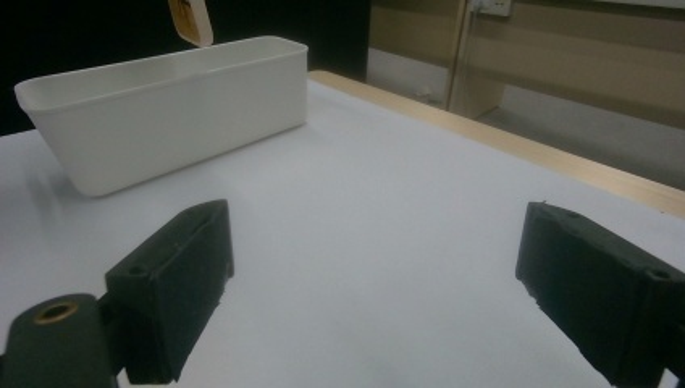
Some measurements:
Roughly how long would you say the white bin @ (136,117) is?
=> Approximately 25.7 cm.
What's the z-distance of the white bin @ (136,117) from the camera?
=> Approximately 31.7 cm.
